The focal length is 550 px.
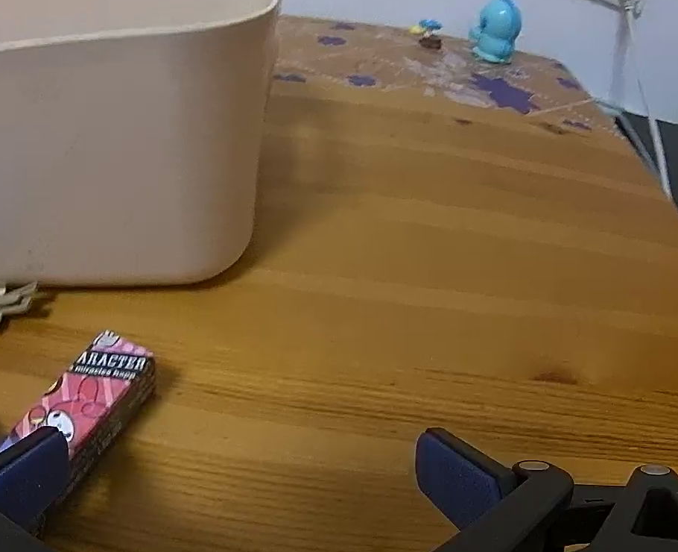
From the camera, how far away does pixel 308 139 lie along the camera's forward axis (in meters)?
0.357

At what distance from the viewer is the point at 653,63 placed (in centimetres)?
59.5

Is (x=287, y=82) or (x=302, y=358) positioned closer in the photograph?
(x=302, y=358)

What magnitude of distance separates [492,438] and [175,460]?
0.391 ft

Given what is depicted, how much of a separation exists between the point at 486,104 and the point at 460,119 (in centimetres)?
5.1

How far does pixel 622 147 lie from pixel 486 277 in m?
0.263

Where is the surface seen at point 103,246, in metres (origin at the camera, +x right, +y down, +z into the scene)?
(-0.093, -0.013, 0.208)

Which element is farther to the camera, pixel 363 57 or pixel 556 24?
pixel 556 24

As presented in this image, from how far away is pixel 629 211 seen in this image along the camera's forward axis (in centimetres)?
35.3

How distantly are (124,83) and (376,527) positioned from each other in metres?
0.166

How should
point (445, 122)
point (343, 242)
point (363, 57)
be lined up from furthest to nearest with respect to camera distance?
point (363, 57)
point (445, 122)
point (343, 242)

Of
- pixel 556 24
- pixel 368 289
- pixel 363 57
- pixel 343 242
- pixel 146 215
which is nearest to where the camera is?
pixel 146 215

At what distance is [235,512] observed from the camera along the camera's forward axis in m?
0.168

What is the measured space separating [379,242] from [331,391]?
9.8 centimetres

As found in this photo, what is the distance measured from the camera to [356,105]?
16.00 inches

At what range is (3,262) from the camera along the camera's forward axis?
0.669 ft

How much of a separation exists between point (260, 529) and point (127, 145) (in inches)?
5.36

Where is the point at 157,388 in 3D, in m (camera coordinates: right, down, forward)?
(-0.068, 0.042, 0.200)

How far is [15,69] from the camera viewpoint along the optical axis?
145mm

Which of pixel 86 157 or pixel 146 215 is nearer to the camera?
pixel 86 157

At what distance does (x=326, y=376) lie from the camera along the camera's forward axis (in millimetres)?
217

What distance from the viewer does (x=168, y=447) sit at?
18.2 cm

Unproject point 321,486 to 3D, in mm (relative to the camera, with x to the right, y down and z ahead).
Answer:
(-5, 71, 180)
